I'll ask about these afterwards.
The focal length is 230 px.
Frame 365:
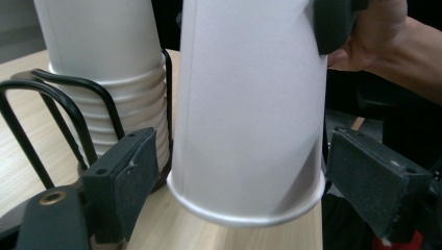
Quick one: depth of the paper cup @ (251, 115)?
8.8 centimeters.
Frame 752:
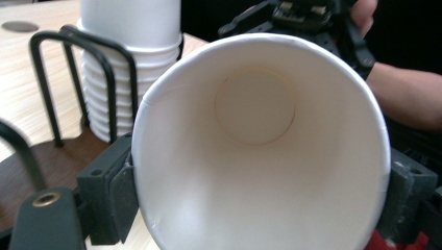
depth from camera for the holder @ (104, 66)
15.6 centimeters.
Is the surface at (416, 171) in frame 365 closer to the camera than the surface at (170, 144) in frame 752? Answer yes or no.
Yes.
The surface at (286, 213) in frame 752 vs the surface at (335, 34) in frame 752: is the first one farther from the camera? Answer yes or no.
No.
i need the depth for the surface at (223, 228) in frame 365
21.3 centimeters.
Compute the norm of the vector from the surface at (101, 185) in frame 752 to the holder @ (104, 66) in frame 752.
12.0 centimeters.
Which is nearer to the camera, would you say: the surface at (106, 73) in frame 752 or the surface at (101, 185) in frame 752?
The surface at (101, 185) in frame 752.
